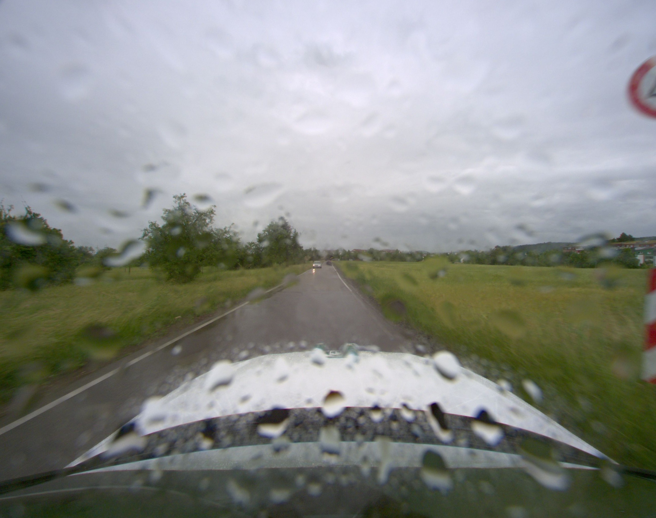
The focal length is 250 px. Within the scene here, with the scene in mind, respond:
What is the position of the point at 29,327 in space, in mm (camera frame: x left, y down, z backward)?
(6091, 1381, -4926)

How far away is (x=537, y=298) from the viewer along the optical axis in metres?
7.19

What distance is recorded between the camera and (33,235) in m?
14.2

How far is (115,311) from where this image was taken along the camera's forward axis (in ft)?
18.5

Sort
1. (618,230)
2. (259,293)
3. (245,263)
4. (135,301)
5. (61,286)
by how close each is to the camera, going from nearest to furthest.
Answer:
(618,230) → (135,301) → (259,293) → (61,286) → (245,263)

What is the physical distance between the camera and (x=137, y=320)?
5.16m

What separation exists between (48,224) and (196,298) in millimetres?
14913

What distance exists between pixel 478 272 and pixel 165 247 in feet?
76.7

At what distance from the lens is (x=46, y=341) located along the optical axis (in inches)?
145

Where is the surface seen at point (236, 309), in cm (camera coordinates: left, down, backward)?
(317, 172, -813)

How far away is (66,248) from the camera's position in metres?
15.1

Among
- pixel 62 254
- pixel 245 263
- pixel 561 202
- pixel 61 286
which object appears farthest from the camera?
pixel 245 263

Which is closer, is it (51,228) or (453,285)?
(453,285)

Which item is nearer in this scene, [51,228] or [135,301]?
[135,301]

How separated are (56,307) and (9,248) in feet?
39.7

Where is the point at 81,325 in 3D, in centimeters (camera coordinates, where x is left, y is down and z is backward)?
(449, 119, -439)

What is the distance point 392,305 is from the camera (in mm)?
7545

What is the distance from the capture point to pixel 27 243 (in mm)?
13697

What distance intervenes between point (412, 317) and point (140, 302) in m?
7.53

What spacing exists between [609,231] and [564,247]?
0.34m

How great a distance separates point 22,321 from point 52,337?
209cm

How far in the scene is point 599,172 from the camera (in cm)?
234

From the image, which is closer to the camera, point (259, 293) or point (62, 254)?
point (259, 293)
